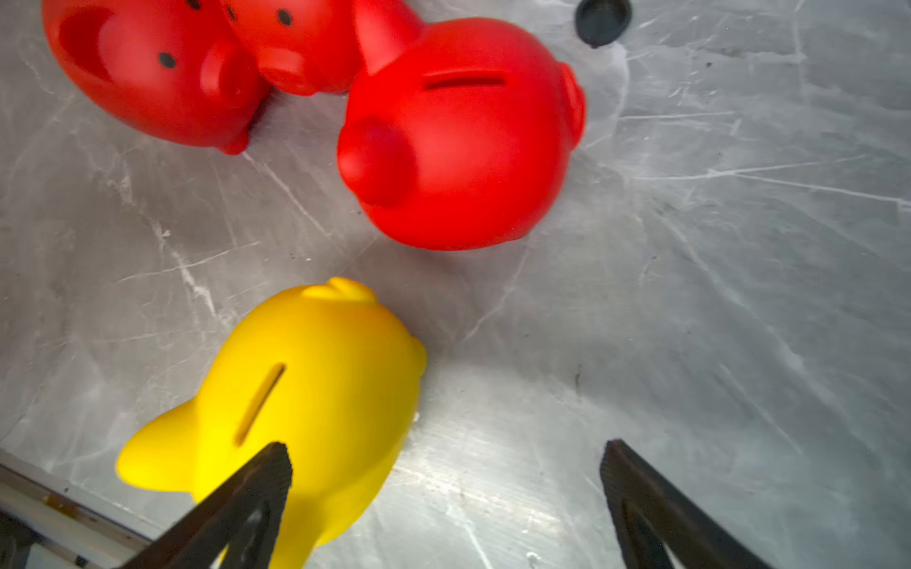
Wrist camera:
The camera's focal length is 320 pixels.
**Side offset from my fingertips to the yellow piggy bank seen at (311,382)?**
5.3 centimetres to the left

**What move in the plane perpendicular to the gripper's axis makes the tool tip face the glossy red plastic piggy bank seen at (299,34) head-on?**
8.4 centimetres to the left / 12.2 centimetres up

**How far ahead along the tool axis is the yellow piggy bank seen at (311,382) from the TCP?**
About 3.1 centimetres

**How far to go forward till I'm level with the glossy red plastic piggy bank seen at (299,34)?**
About 15.2 centimetres

